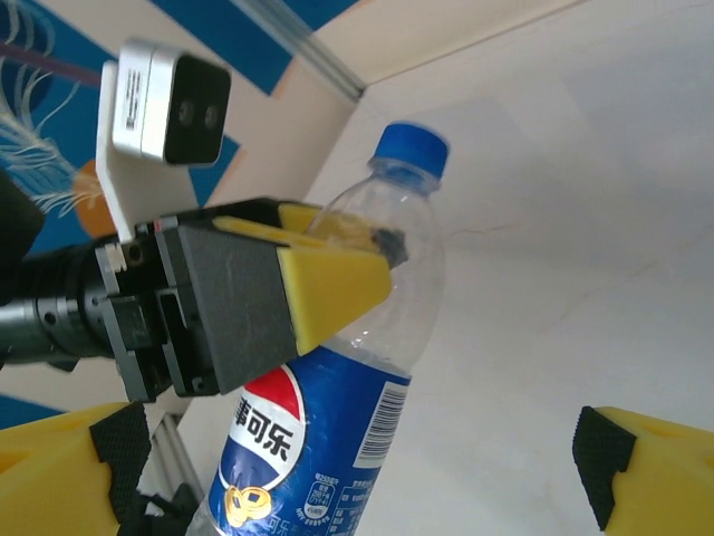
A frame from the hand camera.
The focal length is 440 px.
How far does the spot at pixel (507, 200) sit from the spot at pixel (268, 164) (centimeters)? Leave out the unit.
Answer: 54
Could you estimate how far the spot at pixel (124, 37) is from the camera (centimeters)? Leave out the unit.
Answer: 68
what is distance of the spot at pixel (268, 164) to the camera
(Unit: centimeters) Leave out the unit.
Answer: 83
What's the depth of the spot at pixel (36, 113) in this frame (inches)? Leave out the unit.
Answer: 25
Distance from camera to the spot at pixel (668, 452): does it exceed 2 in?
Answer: Yes
